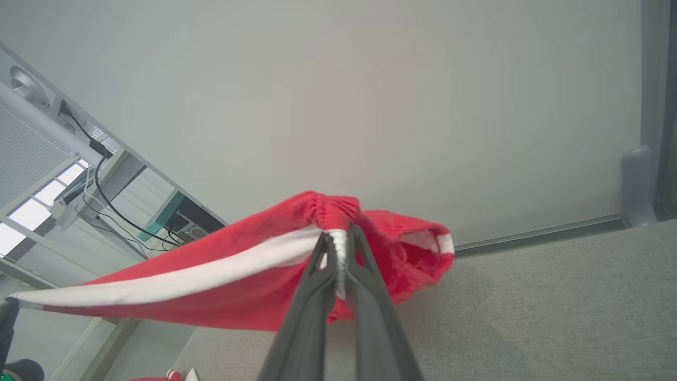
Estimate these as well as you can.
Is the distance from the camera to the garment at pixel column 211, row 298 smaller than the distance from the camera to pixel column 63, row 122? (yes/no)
yes
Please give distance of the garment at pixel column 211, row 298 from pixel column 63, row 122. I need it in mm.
around 908 mm
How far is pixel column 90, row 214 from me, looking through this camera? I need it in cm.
around 91.4 cm
